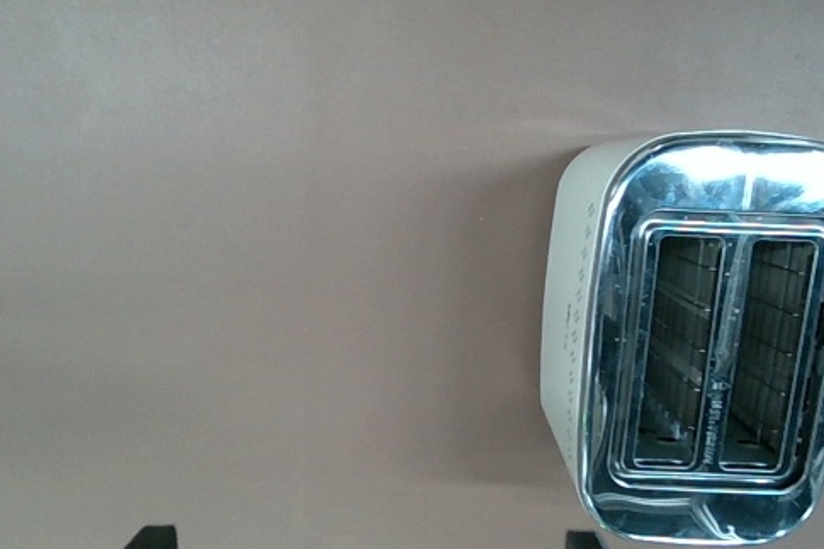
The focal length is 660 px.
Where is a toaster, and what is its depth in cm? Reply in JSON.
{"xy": [709, 252], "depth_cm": 38.5}
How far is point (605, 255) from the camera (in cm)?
36.8
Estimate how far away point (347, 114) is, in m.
0.528
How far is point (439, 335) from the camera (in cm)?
56.4
